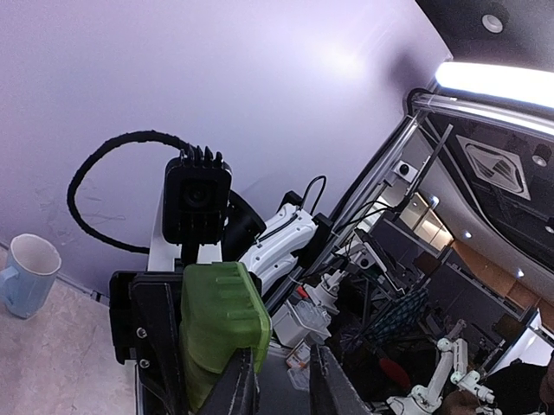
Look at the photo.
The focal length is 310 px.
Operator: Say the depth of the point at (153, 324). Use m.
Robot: 0.136m, roughly.
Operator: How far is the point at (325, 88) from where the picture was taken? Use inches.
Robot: I'd say 22.9in.
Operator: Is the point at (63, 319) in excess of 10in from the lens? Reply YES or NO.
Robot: YES
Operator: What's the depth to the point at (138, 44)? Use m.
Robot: Close to 0.434m.
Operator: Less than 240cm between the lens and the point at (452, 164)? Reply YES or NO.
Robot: NO
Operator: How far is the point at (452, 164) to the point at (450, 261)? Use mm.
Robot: I get 1496mm.
